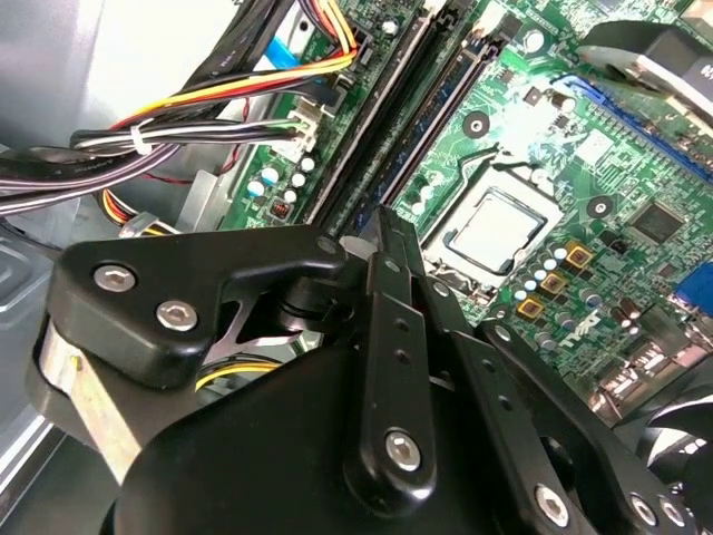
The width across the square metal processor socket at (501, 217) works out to 5.6 centimetres.
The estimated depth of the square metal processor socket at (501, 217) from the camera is 21.2 centimetres.
